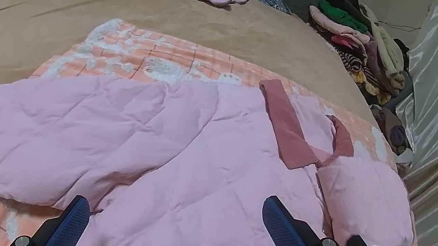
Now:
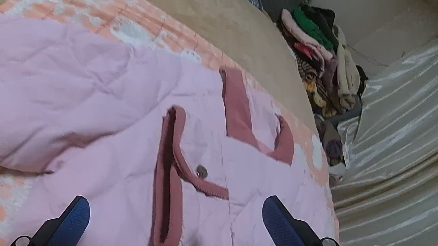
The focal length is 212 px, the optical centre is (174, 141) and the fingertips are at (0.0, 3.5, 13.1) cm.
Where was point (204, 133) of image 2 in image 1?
[252, 152]
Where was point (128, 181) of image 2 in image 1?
[176, 211]
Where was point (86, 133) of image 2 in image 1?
[129, 170]
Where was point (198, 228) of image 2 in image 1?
out of view
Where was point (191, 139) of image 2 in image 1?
[239, 160]
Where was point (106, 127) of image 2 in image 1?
[149, 162]
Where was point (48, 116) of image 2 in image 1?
[90, 160]
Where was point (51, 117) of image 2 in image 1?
[93, 160]
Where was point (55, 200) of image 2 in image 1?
[105, 235]
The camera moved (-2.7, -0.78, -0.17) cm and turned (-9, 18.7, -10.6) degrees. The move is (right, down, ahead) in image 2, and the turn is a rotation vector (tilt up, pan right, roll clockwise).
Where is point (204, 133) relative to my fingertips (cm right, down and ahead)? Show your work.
In image 1: (252, 152)
Lens distortion: too large to triangulate
Depth by eye ≈ 23.5 cm
Right of the camera = (x − centre x) × depth ÷ focal length = (204 − 174) × 23.5 ÷ 212 = 3.3 cm
Down from the camera = (y − centre y) × depth ÷ focal length = (133 − 141) × 23.5 ÷ 212 = -0.9 cm
From the fingertips = (right, down, depth) − fingertips = (3.3, -0.9, 23.5) − (0.0, 3.5, 13.1) = (3.3, -4.4, 10.4) cm
Between the fingers? no
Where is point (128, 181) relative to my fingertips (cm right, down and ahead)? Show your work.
In image 1: (176, 211)
Lens distortion: small
Corrected for the turn = (176, 211) rotated by (9, -18.7, 10.6) degrees = (96, 171)
Disparity in x = 96 − 128 = -32 px
Pixels from centre = 96 − 174 = -78 px
Depth = (focal length × move right − pixels from centre × move ahead) ÷ disparity = (212 × (-2.7) − (-78) × (-0.17)) ÷ (-32) = (-572.4 − 13.26) ÷ (-32) = -585.66 ÷ (-32) = 18.3 cm
Right of the camera ≈ -4.1 cm
Down from the camera ≈ 3.6 cm
From the fingertips = (right, down, depth) − fingertips = (-4.1, 3.6, 18.3) − (0.0, 3.5, 13.1) = (-4.1, 0.1, 5.2) cm
Between the fingers? no
